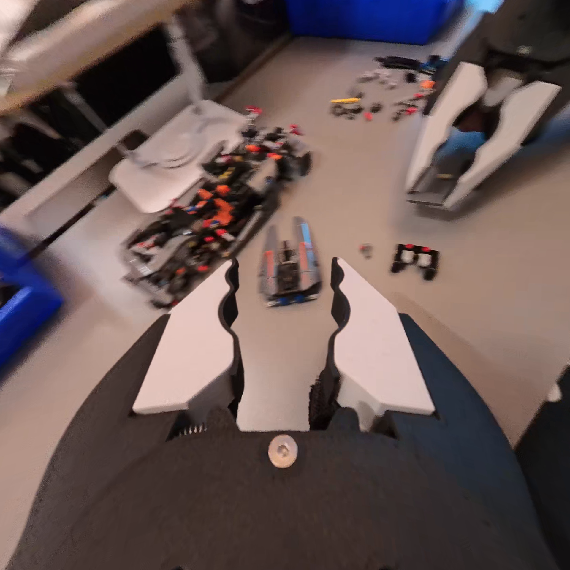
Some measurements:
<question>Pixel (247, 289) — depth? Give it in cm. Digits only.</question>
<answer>27.8</answer>
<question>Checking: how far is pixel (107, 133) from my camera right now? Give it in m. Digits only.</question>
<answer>0.480</answer>
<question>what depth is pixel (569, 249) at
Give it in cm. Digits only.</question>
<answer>22.3</answer>
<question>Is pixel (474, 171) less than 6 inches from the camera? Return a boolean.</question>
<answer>false</answer>
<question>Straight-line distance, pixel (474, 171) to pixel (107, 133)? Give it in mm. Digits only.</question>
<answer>622</answer>
